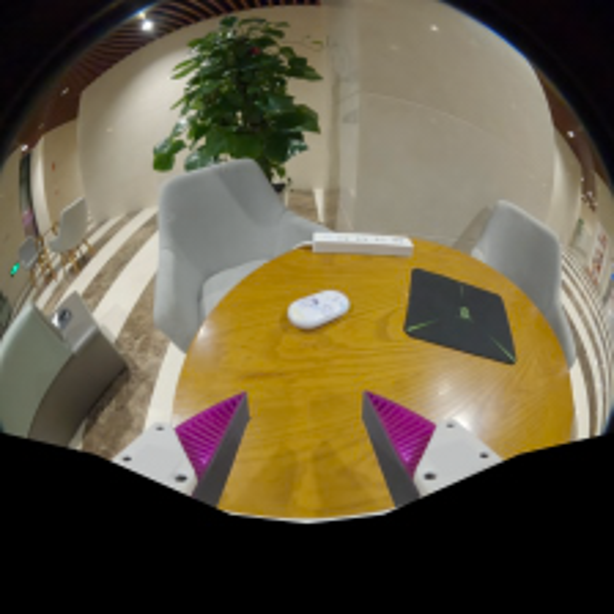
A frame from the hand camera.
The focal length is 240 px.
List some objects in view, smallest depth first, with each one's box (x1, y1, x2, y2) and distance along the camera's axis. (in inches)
- white computer mouse: [288, 291, 351, 329]; 14.6 in
- black mouse pad: [403, 269, 515, 365]; 15.6 in
- white power strip: [312, 233, 414, 255]; 20.4 in
- gray chair: [154, 159, 326, 351]; 37.2 in

